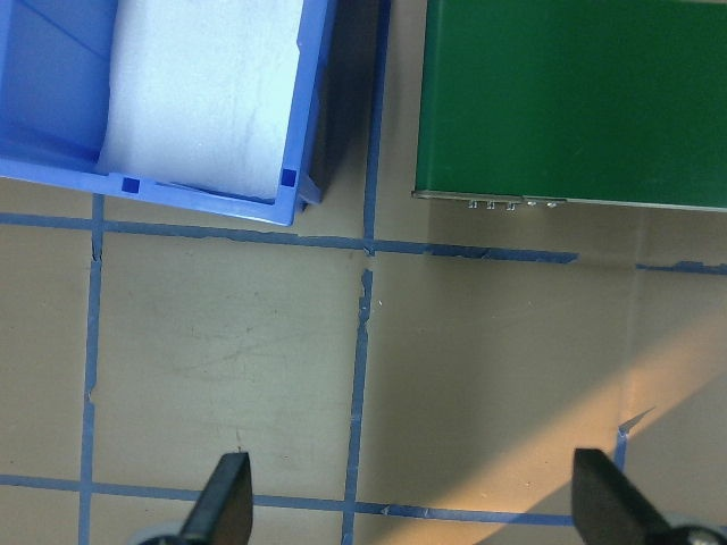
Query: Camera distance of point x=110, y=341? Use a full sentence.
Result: Point x=110, y=341 appears at a camera distance of 47.4 centimeters.
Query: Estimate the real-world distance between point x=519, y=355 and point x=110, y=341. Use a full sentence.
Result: The actual distance between point x=519, y=355 and point x=110, y=341 is close to 36.8 centimeters.
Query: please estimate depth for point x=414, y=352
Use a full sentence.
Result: Looking through the camera, point x=414, y=352 is about 47.3 centimeters away.
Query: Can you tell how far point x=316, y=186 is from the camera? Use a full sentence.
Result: From the lens, point x=316, y=186 is about 42.0 centimeters away.
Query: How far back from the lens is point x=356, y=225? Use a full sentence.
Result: Looking through the camera, point x=356, y=225 is about 46.6 centimeters away.
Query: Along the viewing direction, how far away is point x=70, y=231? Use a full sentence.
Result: The estimated depth of point x=70, y=231 from the camera is 46.8 centimeters.
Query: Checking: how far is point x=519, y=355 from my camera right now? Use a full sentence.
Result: From the lens, point x=519, y=355 is about 47.2 centimeters away.
